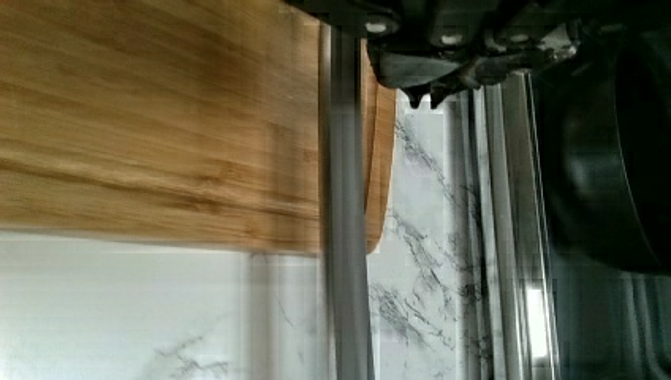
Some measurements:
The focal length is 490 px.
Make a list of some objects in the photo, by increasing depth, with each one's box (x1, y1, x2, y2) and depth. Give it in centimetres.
wooden cutting board: [0, 0, 396, 253], 18.2 cm
black pan: [536, 30, 671, 272], 30.3 cm
black stove: [532, 57, 671, 380], 42.1 cm

